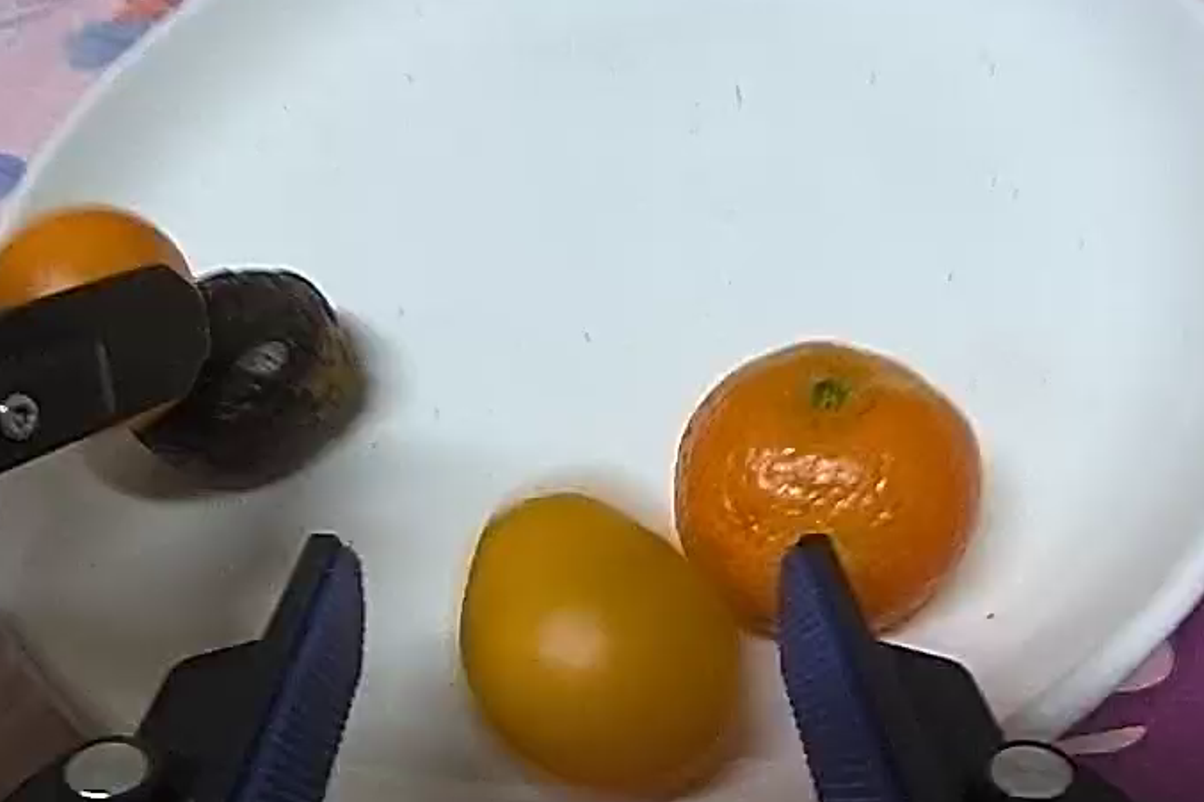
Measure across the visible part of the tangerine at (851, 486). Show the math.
Real size ≈ 4.2 cm
Endpoints: (673, 486), (982, 486)
Size in the image = 982 − 673 = 309 px
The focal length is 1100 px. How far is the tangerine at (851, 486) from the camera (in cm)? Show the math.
Depth = focal length × real size / size in the image = 1100 × 4.2 / 309 = 15.0 cm
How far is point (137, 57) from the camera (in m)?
0.253
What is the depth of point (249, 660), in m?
0.095
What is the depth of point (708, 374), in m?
0.192
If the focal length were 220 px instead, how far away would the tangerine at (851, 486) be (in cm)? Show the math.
Depth = focal length × real size / size in the image = 220 × 4.2 / 309 = 3.0 cm
